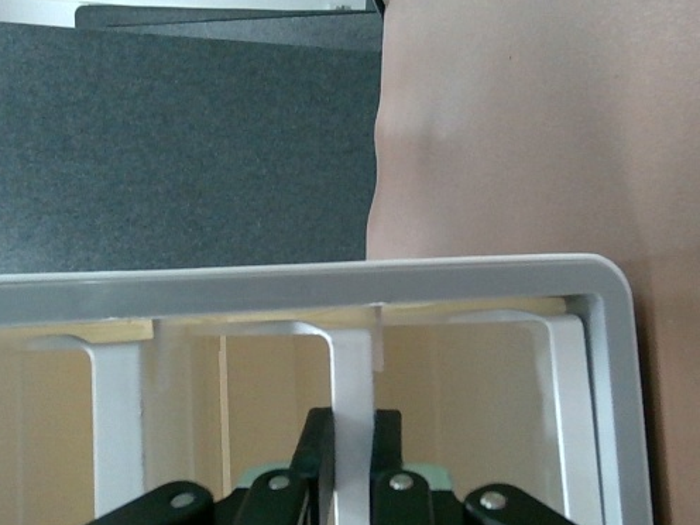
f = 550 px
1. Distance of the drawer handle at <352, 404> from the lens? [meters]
Roughly 0.154 meters.
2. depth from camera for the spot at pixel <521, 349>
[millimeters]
Roughly 189 millimeters.
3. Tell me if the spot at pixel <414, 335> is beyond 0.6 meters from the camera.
No
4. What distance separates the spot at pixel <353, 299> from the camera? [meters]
Roughly 0.149 meters from the viewpoint.
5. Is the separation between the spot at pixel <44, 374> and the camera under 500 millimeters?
Yes
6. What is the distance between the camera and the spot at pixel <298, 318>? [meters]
Close to 0.157 meters.
